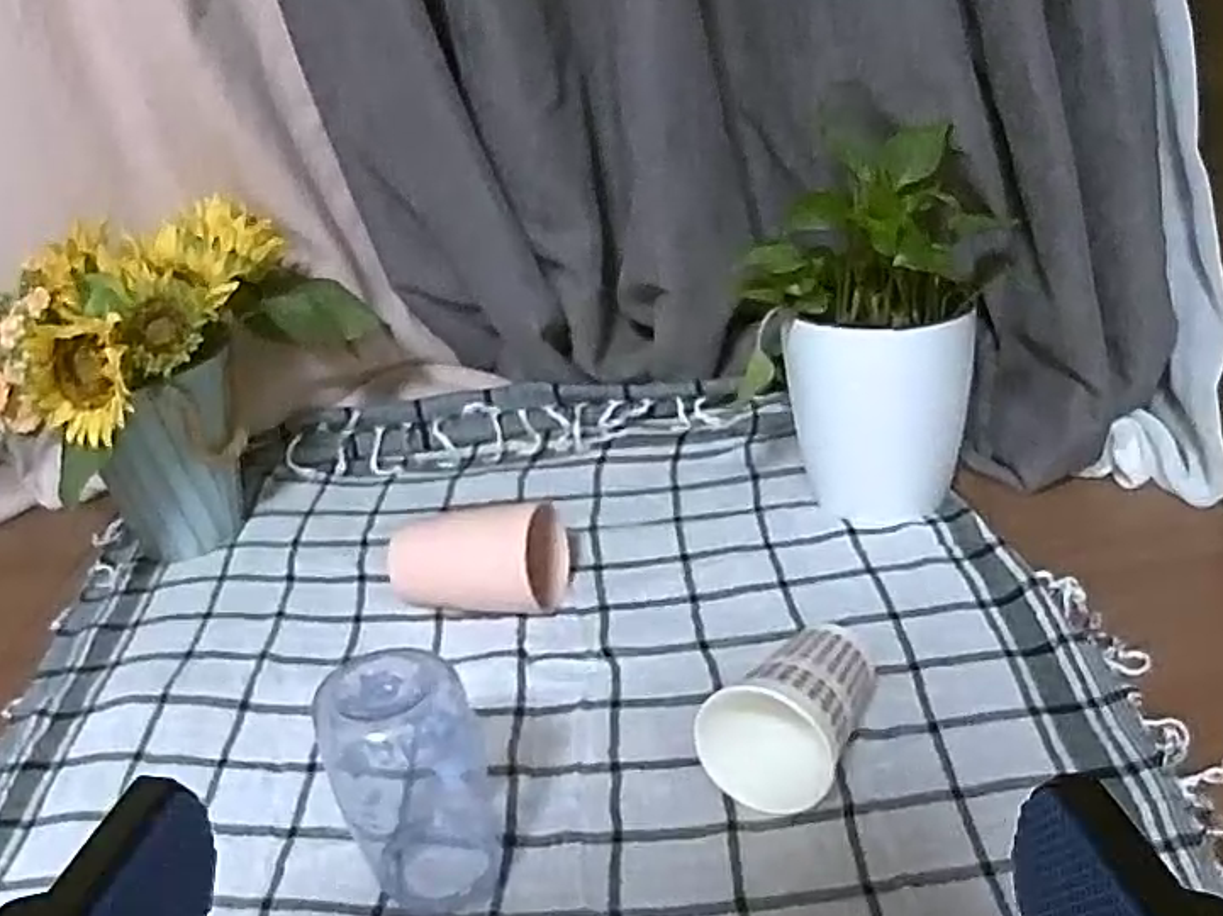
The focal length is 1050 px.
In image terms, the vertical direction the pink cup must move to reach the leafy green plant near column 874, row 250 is up.
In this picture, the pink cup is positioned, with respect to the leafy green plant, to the left.
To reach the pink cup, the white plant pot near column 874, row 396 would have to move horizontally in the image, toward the left.
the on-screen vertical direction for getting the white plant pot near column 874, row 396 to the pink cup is down
